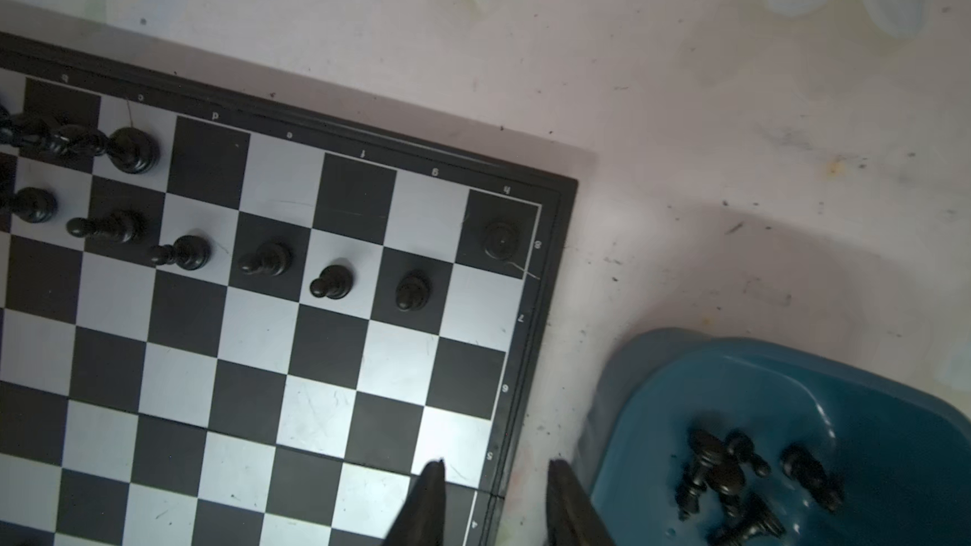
Suppose a check flags an error unless the black chessman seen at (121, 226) sits left of the gripper from the camera's view. Would the check pass? -> Yes
Is the black pawn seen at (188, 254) closer to the image's left edge than to its right edge? -> Yes
If the black chessmen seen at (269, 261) and the black chessman exchange spots in this image, where does the black chessmen sit relative to the black chessman, left or right? -> Left
Which half of the picture (left or right) would you mask so that the black pawn stays visible? -> Right
